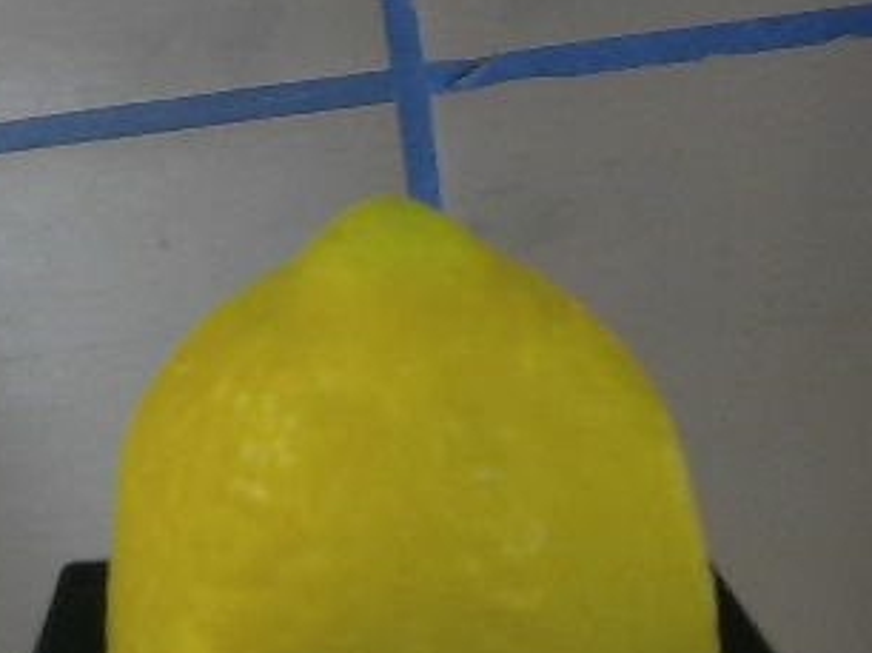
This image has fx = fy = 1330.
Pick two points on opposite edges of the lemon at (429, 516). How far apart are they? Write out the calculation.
Actual size ≈ 5.3 cm
Edge pixels: (118, 516), (693, 516)
Size in the image = 693 - 118 = 575 px
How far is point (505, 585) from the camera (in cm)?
10.7
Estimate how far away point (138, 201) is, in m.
0.402
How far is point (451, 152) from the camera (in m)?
0.390
